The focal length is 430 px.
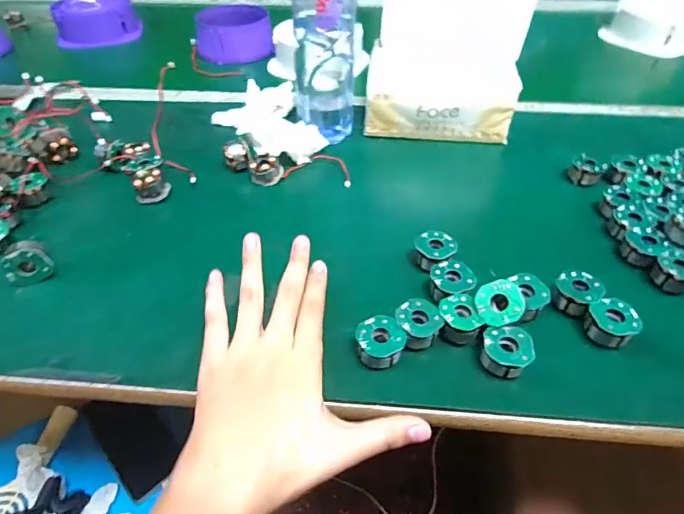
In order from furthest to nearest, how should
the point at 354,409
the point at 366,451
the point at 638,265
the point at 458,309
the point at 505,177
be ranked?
the point at 505,177 > the point at 638,265 > the point at 458,309 > the point at 354,409 > the point at 366,451

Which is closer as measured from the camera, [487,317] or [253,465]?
[253,465]

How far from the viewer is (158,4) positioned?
86.8 centimetres

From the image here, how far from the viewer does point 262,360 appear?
10.23 inches

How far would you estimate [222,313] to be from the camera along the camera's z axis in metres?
0.280

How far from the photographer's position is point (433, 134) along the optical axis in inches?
19.56

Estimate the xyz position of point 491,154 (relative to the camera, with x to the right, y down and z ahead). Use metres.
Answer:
(0.177, -0.121, 0.512)

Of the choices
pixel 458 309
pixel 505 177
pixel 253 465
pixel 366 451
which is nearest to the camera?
pixel 253 465

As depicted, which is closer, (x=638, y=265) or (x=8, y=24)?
(x=638, y=265)

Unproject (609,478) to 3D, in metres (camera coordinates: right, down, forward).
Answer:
(0.539, 0.446, 0.874)

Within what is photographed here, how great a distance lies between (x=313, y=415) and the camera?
244 mm

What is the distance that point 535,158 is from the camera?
47.9 cm

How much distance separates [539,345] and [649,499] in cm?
78.3

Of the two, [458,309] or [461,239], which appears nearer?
[458,309]

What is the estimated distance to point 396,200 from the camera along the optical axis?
560 millimetres

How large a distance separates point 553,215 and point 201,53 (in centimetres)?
57.4

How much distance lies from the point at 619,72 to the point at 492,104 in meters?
0.516

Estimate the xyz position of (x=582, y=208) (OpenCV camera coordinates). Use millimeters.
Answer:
(247, -50, 445)

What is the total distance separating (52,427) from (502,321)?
23.27 inches

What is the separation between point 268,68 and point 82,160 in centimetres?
30.8

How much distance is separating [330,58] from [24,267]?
333mm

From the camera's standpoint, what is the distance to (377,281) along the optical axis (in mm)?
563

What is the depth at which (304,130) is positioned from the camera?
0.472m
